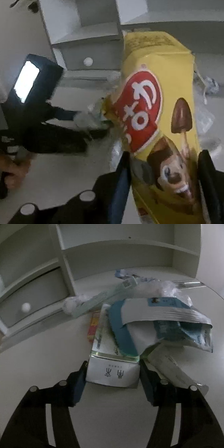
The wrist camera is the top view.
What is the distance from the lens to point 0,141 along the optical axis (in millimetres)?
219

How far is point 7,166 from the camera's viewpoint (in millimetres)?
236

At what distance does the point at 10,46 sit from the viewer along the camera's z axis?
3.374 ft

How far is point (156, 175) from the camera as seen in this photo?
96 millimetres

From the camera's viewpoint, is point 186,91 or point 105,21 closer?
point 186,91

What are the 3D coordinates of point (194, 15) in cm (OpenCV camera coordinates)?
(16.6, -20.7, 37.3)

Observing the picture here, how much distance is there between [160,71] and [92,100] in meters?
0.35

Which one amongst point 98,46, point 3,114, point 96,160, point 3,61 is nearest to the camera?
point 3,114

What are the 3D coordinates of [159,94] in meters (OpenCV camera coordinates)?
(0.024, -0.009, 0.100)

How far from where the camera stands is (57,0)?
21.77 inches

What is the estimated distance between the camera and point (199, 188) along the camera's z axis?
0.10m

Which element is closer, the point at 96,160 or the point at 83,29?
the point at 96,160

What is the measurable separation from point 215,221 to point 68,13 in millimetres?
672

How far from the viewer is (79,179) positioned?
279mm

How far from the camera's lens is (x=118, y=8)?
1.339 feet

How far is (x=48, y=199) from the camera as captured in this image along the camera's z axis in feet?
0.88

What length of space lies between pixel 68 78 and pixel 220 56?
424 mm

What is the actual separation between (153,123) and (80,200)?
50mm

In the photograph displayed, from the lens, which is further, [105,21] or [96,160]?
[105,21]

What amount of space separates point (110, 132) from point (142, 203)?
0.719 feet

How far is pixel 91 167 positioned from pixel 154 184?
205 millimetres

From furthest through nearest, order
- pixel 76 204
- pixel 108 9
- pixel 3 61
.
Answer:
pixel 3 61 → pixel 108 9 → pixel 76 204

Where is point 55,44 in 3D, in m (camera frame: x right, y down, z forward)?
(-0.174, -0.194, 0.570)
